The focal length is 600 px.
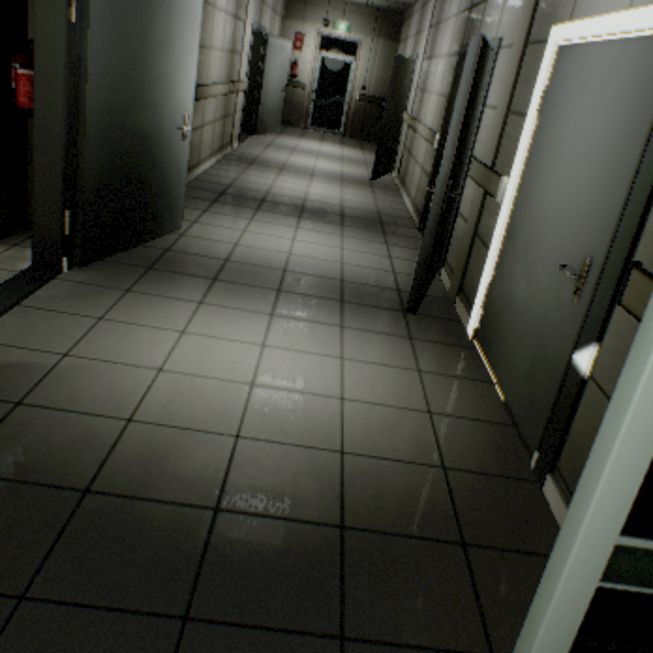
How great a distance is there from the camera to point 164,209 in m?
5.21

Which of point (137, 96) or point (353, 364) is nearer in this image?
point (353, 364)

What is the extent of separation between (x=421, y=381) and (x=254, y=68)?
1043cm

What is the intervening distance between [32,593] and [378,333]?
2.77m

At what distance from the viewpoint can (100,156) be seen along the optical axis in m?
4.18

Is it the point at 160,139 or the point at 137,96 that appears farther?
the point at 160,139

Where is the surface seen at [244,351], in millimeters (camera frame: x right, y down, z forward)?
(-484, 142, 3670)

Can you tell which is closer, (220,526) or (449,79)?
(220,526)

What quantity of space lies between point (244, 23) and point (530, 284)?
815 cm

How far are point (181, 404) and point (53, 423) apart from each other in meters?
0.57

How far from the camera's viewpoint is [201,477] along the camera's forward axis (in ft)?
8.45

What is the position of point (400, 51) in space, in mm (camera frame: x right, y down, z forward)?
(1813, -6666, 14091)

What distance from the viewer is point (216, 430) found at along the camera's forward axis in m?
2.89

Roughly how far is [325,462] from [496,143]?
9.88 ft

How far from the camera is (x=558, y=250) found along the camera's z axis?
3.13 meters

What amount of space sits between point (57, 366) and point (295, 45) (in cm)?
1428

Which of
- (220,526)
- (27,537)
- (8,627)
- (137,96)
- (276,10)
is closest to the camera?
(8,627)

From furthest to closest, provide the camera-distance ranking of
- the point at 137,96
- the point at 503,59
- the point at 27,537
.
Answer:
1. the point at 503,59
2. the point at 137,96
3. the point at 27,537

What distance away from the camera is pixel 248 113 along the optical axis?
12.6 m

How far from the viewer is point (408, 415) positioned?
3.31 meters

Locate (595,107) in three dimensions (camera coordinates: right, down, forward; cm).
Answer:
(137, -112, 293)

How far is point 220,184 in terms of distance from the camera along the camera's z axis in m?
7.82

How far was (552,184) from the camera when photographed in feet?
11.0
